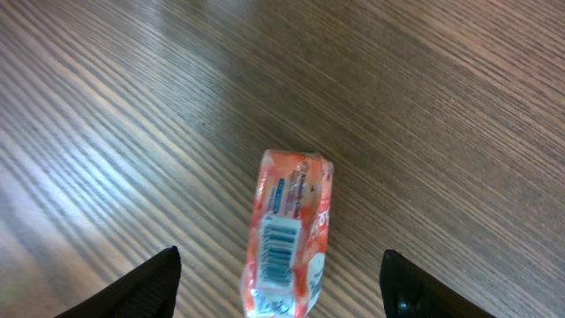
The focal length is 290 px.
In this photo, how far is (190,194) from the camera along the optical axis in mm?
178

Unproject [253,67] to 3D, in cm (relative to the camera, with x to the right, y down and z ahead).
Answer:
(-1.6, -5.5, 17.5)

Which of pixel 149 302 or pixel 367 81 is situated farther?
pixel 367 81

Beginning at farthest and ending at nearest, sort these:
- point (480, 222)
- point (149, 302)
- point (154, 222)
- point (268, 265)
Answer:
point (154, 222)
point (480, 222)
point (268, 265)
point (149, 302)

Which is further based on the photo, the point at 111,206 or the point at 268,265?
the point at 111,206

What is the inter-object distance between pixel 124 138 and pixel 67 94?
0.053 m

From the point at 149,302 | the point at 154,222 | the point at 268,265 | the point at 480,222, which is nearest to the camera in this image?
the point at 149,302

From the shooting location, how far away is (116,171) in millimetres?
186

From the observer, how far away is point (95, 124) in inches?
7.45

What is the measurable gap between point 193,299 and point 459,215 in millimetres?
164

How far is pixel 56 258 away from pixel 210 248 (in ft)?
0.361

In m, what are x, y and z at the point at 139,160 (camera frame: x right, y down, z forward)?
(-0.091, 0.001, 0.184)

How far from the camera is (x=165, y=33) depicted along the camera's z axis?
0.603ft

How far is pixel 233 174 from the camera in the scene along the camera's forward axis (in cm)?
17.5

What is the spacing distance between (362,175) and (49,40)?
0.228 meters

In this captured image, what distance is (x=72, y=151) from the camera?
7.52 inches

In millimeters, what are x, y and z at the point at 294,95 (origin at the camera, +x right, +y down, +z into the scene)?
(9, -37, 171)

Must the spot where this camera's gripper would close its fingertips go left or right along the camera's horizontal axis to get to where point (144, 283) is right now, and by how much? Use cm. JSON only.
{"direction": "left", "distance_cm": 3.3}

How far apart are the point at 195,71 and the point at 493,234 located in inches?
7.73

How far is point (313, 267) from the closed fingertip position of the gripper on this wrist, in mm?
43

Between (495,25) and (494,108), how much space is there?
0.046 metres

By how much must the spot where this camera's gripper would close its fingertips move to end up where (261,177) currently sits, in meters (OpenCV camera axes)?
(-0.008, -0.026, 0.032)

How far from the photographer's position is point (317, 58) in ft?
0.557

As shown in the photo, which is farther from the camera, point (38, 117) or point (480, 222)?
point (38, 117)

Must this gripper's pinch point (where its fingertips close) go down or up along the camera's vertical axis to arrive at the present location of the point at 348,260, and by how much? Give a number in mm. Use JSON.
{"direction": "down", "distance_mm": 23}

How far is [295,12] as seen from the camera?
0.566 ft

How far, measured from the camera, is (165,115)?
0.182m
